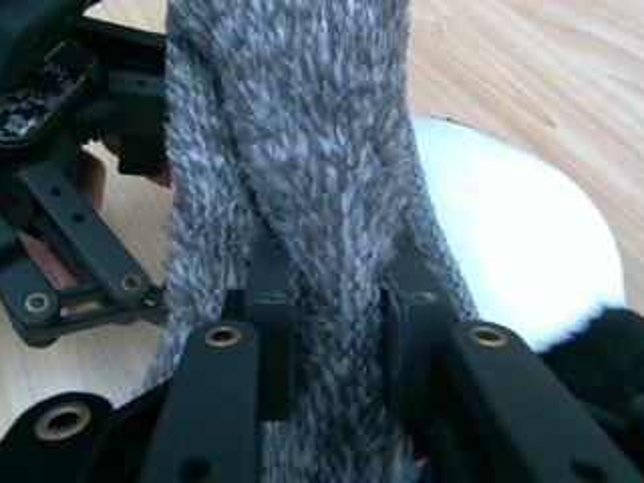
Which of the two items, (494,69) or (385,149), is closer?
(385,149)

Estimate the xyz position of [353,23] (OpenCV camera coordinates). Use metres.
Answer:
(0.005, -0.038, 0.077)

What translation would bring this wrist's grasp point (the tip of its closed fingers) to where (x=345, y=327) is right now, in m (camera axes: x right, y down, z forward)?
(0.003, 0.010, -0.031)

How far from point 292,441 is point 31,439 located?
5.0 cm

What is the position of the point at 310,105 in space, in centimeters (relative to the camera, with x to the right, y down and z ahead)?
(-0.2, -2.5, 8.0)

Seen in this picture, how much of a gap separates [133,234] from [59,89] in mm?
133

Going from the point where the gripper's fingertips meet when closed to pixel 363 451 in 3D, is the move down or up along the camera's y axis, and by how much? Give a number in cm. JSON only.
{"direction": "down", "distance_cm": 3.4}

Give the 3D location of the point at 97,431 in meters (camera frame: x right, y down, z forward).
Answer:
(-0.028, 0.024, 0.052)

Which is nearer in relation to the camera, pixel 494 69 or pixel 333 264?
pixel 333 264

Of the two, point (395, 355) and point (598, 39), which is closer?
point (395, 355)

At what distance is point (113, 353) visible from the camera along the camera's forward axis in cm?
22.4

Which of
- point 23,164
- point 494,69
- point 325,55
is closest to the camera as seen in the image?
point 325,55

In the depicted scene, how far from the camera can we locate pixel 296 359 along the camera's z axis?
8.6 centimetres

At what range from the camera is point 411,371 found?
7.7cm

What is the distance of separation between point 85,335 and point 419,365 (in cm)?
21.3

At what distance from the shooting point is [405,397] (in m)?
0.078

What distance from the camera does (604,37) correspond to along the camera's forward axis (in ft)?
0.889

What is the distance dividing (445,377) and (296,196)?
0.041 m

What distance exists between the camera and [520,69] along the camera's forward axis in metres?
0.268

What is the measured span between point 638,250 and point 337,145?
0.661 ft

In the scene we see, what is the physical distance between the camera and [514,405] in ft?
0.188

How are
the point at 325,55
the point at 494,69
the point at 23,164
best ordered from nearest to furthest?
the point at 325,55 < the point at 23,164 < the point at 494,69

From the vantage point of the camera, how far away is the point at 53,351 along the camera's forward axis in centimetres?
22.9

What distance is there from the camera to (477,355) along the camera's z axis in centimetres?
6.8

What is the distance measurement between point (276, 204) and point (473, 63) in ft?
0.777

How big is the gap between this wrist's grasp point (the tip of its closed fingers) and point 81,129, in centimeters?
9.7

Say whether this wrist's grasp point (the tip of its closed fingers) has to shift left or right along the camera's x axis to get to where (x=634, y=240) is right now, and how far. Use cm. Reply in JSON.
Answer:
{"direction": "right", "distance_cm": 14.9}
